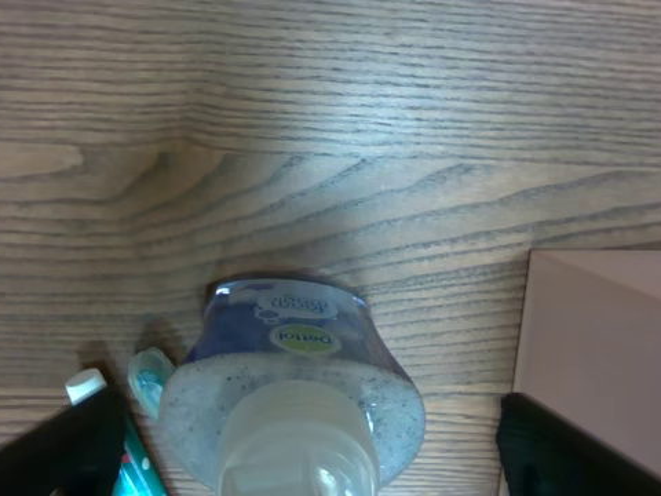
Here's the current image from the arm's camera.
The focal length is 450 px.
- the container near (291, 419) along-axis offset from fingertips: 0.011 m
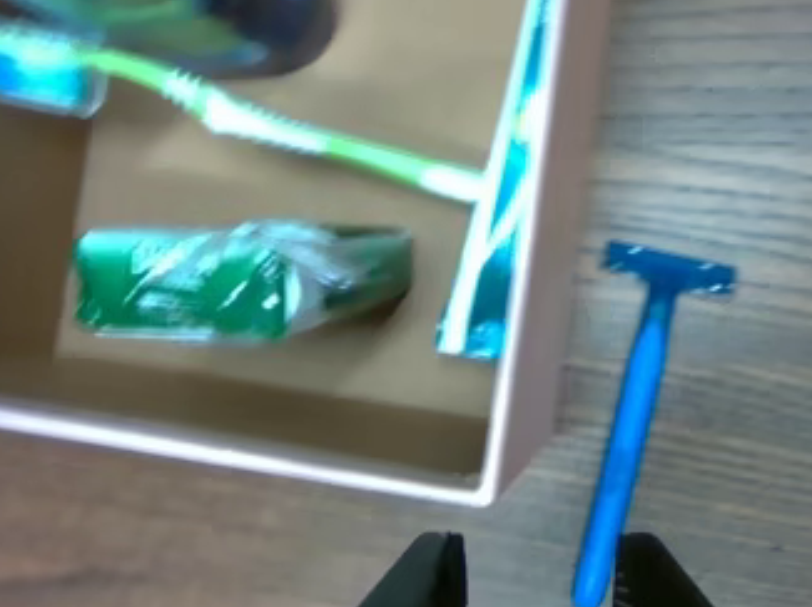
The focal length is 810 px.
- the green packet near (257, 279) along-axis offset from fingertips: 0.104 m
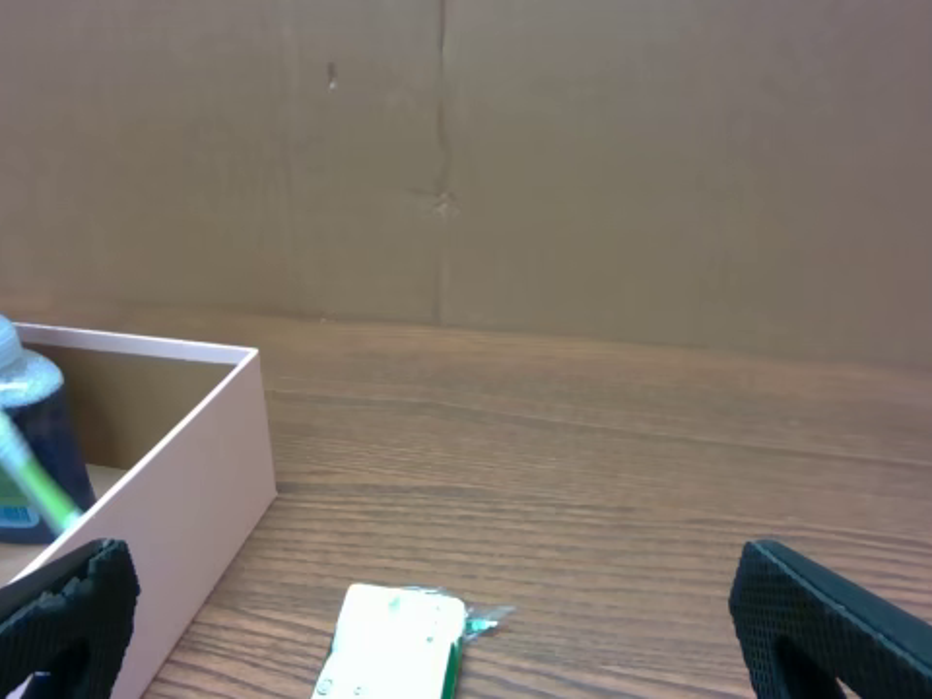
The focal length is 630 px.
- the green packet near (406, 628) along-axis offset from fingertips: 0.132 m
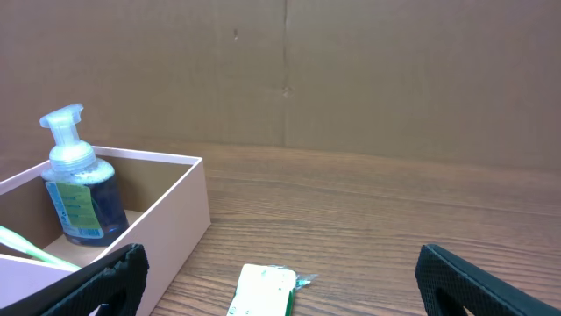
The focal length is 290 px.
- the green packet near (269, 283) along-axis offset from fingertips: 0.132 m
